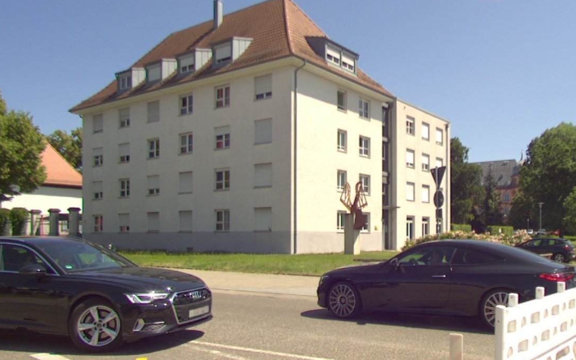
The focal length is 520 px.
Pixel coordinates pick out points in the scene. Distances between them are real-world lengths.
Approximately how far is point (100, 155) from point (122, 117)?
406 cm

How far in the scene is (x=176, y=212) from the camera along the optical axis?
3873 centimetres

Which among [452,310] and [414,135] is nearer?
[452,310]

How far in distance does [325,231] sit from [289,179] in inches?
172

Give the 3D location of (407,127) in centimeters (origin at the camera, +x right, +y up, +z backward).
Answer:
(998, 425, -4309)

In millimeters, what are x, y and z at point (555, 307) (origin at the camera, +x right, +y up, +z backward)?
(3820, -1751, -7002)

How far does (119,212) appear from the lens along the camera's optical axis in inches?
1707

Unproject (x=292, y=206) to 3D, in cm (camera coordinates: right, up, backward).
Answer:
(30, -156, -3155)

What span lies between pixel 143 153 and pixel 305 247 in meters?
16.4

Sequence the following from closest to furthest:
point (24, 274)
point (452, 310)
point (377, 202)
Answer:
point (24, 274), point (452, 310), point (377, 202)

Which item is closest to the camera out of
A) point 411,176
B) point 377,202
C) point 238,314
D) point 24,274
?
point 24,274

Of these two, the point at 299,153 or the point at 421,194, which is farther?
the point at 421,194

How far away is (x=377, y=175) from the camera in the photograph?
39005 millimetres

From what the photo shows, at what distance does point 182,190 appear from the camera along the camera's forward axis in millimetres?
38607

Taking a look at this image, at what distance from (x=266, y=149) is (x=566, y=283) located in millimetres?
27113

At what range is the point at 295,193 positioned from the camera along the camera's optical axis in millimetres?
31640

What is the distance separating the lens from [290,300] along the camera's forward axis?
41.4 feet

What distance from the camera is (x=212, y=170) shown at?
1435 inches

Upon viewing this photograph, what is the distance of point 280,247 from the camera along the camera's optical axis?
31.9m

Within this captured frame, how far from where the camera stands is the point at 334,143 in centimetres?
3505

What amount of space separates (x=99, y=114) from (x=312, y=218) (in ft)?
74.9

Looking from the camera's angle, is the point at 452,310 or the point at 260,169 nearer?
the point at 452,310

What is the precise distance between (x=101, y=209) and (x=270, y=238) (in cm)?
1883
